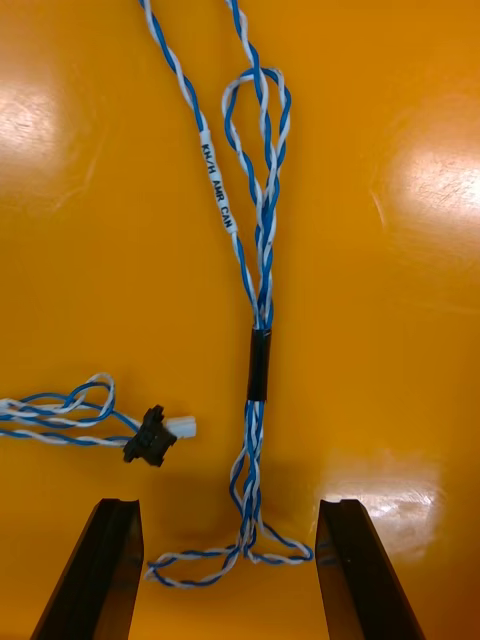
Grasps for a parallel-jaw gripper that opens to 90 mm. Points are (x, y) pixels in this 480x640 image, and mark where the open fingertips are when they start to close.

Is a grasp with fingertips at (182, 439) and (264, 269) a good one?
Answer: No

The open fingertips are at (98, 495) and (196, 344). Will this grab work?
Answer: Yes

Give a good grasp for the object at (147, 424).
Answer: [[113, 498], [203, 354]]

